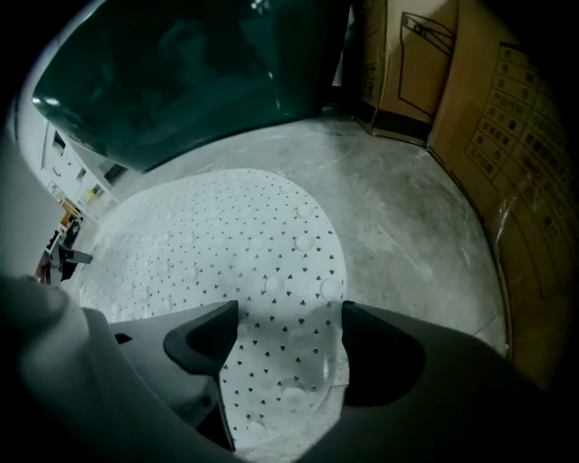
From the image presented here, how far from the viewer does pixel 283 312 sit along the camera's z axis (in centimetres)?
8.6

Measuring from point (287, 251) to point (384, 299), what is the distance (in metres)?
0.096

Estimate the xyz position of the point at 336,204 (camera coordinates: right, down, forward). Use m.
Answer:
(0.052, -0.034, 0.159)

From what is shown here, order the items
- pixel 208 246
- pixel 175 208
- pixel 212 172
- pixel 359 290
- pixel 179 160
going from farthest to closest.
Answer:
pixel 179 160 → pixel 212 172 → pixel 175 208 → pixel 208 246 → pixel 359 290

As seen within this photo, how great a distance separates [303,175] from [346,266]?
0.142 meters

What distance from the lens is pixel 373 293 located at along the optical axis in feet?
0.337

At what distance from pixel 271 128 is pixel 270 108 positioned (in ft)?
0.192

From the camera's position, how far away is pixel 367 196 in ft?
0.536

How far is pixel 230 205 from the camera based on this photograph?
163 mm

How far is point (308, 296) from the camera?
11.2 cm

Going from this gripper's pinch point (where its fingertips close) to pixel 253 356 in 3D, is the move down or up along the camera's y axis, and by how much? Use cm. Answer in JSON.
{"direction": "down", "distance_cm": 2.9}

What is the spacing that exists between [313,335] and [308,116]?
0.554 m

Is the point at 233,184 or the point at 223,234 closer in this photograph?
the point at 223,234

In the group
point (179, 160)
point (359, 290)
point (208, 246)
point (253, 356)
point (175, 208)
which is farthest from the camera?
point (179, 160)

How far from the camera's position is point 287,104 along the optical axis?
1.017 ft

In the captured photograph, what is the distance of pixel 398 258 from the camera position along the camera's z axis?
4.57 inches

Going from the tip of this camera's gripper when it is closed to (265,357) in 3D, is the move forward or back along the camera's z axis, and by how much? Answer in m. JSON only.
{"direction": "back", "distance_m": 0.036}

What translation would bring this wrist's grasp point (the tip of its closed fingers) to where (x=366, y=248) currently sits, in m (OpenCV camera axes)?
(0.080, -0.038, 0.019)

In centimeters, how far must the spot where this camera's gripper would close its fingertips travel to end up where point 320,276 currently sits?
3.7

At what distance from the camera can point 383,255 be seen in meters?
0.119

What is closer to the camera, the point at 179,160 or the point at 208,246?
the point at 208,246

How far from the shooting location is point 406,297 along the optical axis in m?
0.095

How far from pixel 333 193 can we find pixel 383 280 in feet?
0.380

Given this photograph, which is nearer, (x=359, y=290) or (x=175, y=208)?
(x=359, y=290)

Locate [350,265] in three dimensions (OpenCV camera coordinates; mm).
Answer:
(53, 30, 119)

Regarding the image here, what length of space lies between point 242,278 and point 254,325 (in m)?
0.036

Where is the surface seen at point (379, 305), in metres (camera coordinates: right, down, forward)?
(0.073, 0.061, 0.097)
